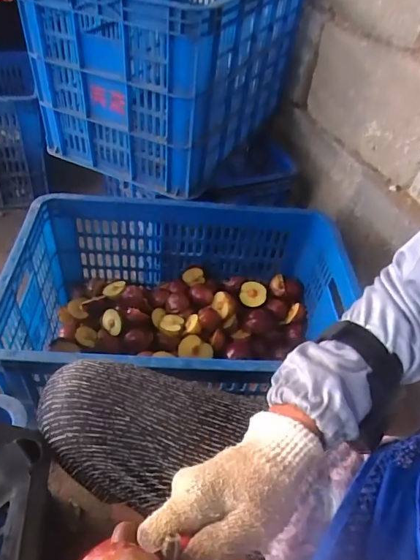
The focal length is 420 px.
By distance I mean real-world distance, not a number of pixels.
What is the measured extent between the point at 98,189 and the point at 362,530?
3.657ft

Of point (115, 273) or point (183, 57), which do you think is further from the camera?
point (115, 273)

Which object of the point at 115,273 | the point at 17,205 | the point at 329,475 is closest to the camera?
the point at 329,475

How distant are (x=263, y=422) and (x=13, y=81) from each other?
137.9 cm

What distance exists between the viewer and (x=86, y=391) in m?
0.347

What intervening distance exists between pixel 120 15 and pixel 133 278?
45.4 centimetres

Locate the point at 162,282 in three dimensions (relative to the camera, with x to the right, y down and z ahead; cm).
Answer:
(-10.3, 0.7, 89.9)

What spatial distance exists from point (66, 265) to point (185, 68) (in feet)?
1.406

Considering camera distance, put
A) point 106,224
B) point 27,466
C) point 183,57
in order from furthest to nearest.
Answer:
point 106,224, point 183,57, point 27,466

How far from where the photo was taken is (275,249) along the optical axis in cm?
85.3

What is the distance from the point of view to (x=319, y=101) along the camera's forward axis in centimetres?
103.4

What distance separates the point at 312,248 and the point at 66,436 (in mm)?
645

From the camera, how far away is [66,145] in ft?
2.834

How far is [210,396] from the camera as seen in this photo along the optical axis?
1.234ft

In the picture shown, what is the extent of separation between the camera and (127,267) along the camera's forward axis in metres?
0.870

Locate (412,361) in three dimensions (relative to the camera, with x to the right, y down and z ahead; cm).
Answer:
(16.2, 6.6, 34.3)

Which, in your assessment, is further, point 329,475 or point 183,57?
point 183,57

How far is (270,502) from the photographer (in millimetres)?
246

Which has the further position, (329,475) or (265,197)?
(265,197)

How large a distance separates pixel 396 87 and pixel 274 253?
0.353 meters

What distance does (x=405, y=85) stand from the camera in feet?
2.538

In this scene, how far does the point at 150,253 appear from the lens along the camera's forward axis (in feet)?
2.789

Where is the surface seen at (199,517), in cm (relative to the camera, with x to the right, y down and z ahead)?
(-0.6, 14.0, 23.7)
